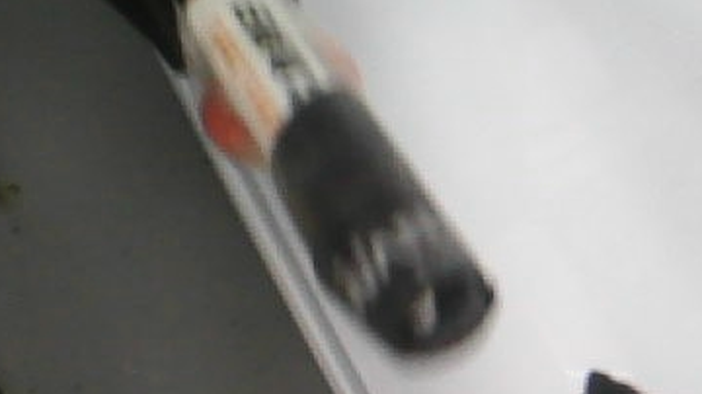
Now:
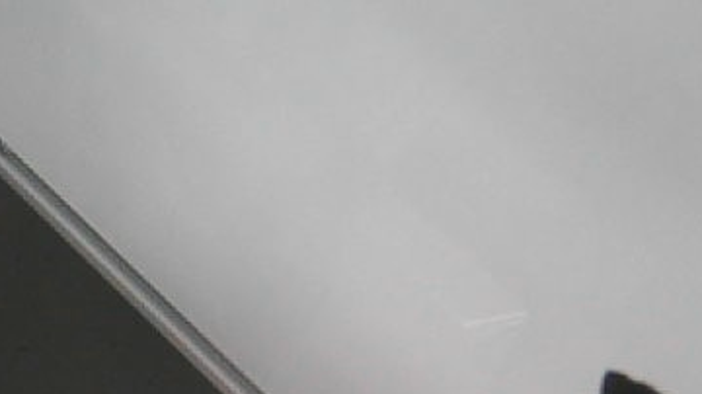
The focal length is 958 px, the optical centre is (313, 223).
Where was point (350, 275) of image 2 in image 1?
[518, 334]
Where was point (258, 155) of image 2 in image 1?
[461, 176]
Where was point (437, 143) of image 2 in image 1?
[673, 233]
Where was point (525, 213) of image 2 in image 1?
out of view
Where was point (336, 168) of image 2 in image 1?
[544, 219]
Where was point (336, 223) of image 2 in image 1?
[523, 275]
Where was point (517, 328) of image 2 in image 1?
out of view
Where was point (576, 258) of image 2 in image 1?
out of view
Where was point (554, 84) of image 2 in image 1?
out of view
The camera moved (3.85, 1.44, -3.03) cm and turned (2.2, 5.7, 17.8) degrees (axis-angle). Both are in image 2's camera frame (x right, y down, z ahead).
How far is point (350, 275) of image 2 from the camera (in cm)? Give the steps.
Match in image 1: (518, 334)
Lens distortion: small
With the camera's turn undone = (518, 334) rotated by (-2.2, -5.7, -17.8) degrees = (451, 316)
Disparity in x = 451 - 350 = 101 px
Pixels from centre = 451 - 313 = 138 px
Depth = (focal length * move right - pixels from centre * move ahead) / disparity = (958 * 3.85 - 138 * (-3.03)) / 101 = (3688.3 - (-418.14)) / 101 = 4106.44 / 101 = 40.7 cm
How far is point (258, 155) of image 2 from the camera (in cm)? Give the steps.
Match in image 1: (461, 176)
Lens distortion: small
With the camera's turn undone = (461, 176) rotated by (-2.2, -5.7, -17.8) degrees = (350, 185)
Disparity in x = 350 - 258 = 92 px
Pixels from centre = 350 - 313 = 37 px
Depth = (focal length * move right - pixels from centre * move ahead) / disparity = (958 * 3.85 - 37 * (-3.03)) / 92 = (3688.3 - (-112.11)) / 92 = 3800.41 / 92 = 41.3 cm
